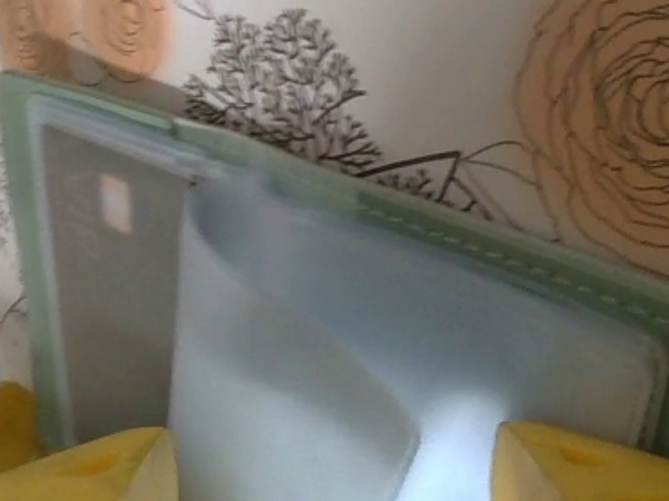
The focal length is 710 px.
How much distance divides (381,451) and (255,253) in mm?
36

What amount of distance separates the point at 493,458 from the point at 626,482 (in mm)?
26

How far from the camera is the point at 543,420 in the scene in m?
0.093

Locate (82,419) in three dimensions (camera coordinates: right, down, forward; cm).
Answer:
(-6.3, 4.2, 17.9)

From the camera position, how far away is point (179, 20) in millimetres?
125

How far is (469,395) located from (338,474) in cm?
3.0

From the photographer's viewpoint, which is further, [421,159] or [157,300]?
[157,300]

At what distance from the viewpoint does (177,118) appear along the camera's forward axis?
130 millimetres

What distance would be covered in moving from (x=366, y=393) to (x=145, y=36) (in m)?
0.079

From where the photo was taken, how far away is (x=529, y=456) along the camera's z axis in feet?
0.267

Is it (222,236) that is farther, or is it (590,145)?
(222,236)

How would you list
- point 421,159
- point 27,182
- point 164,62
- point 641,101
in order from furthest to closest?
point 27,182 → point 164,62 → point 421,159 → point 641,101

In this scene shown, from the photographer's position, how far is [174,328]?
138 mm

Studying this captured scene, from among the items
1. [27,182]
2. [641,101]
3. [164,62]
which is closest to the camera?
[641,101]

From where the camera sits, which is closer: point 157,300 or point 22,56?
point 157,300

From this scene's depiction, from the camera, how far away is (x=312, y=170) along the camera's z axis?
10.8 cm

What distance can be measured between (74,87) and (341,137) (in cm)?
6.8

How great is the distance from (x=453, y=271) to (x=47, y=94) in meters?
0.097

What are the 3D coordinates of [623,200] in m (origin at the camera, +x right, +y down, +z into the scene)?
(0.033, -0.006, 0.081)

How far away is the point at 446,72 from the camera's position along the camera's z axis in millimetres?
91

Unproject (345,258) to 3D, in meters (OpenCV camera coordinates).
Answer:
(0.002, 0.001, 0.102)

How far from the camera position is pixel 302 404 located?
0.115 meters

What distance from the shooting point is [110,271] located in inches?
5.75
